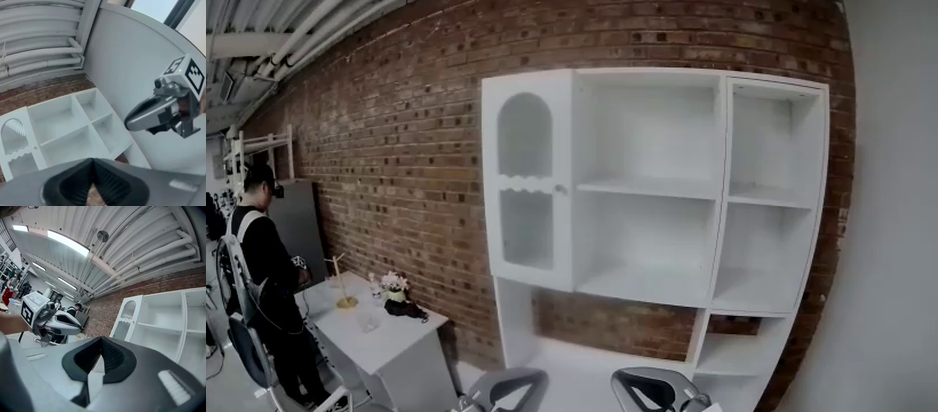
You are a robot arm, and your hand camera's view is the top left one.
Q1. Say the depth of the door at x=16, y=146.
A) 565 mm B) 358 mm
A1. B) 358 mm

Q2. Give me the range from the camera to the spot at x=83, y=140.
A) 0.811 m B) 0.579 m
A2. A) 0.811 m

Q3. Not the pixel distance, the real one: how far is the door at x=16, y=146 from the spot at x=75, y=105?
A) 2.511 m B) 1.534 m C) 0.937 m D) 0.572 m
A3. D) 0.572 m

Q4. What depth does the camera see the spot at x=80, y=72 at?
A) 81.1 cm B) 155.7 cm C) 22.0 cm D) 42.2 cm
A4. B) 155.7 cm

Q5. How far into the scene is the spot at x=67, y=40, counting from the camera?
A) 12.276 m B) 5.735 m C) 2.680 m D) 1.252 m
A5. D) 1.252 m

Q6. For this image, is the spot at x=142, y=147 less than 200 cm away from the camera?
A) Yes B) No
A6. A) Yes

